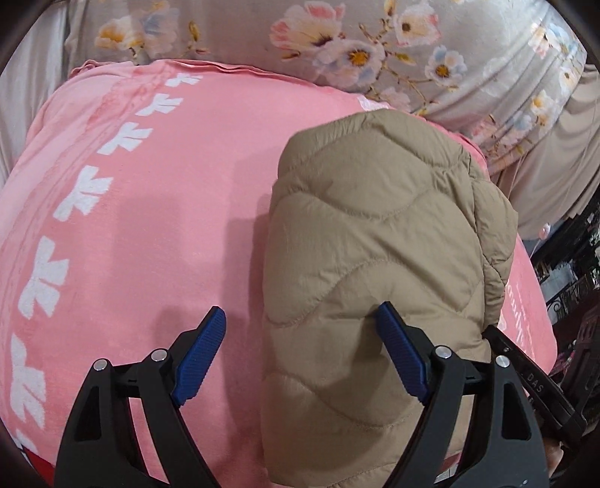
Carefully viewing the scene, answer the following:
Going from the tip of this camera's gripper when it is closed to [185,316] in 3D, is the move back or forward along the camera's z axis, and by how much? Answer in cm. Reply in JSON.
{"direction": "forward", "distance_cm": 6.4}

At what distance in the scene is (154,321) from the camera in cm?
18.2

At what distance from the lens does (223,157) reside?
335 millimetres

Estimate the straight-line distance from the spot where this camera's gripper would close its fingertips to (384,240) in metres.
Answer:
0.063

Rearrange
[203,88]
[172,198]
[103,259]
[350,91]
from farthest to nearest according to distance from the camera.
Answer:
[350,91]
[203,88]
[172,198]
[103,259]

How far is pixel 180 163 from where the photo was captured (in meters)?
0.307

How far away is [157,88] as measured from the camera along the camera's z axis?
0.404 m

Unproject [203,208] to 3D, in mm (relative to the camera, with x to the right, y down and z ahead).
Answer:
(-122, -44, 270)

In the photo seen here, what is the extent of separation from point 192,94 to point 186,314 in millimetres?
512

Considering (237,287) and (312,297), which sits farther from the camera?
(237,287)

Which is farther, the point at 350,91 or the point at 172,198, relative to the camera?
the point at 350,91

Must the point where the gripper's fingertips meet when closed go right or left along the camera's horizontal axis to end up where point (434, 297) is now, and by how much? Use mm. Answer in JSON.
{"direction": "right", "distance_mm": 88}

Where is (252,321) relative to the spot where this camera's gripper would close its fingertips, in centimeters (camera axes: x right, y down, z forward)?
(-4.6, 4.0, 8.1)

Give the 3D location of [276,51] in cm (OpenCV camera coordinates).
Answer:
(-6.4, -52.4, 46.3)

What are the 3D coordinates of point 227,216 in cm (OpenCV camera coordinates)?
(-8.8, -3.3, 27.2)

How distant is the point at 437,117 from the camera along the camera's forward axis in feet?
2.092

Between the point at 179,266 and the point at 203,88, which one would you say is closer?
the point at 179,266

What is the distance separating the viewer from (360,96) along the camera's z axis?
0.615 metres

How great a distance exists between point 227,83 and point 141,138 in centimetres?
29.9

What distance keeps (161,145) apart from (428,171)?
39.6 cm

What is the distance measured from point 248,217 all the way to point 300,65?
21.00 inches

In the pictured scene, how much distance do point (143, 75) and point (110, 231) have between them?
0.526 m

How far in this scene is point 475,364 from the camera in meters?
0.061

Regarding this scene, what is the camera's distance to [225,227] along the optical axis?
26.3cm

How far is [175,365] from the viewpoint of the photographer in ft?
0.211

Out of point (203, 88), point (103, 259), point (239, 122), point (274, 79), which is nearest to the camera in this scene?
point (103, 259)

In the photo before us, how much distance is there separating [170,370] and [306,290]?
8.6 centimetres
